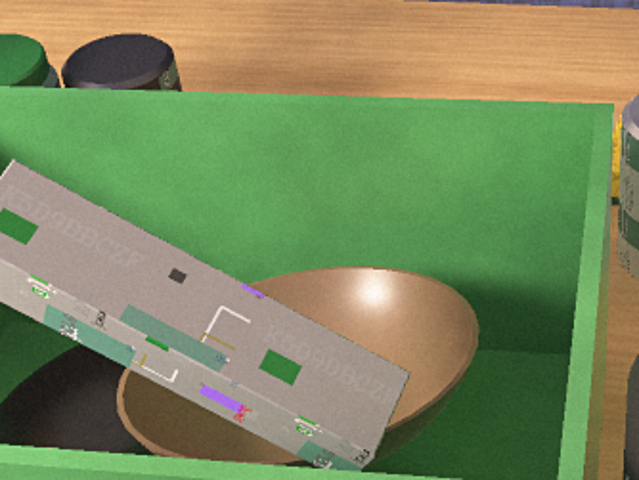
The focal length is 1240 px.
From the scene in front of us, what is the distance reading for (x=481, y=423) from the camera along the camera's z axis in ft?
2.226

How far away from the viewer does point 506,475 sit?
647 mm

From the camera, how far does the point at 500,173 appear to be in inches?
25.33

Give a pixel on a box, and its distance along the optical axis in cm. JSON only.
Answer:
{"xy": [176, 320], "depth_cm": 49.1}

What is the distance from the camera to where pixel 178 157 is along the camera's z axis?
687 millimetres

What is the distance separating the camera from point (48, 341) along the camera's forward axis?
2.561ft

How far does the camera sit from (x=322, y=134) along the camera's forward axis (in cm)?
65.5

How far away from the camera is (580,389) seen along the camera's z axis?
0.460 metres

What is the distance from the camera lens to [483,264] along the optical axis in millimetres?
685
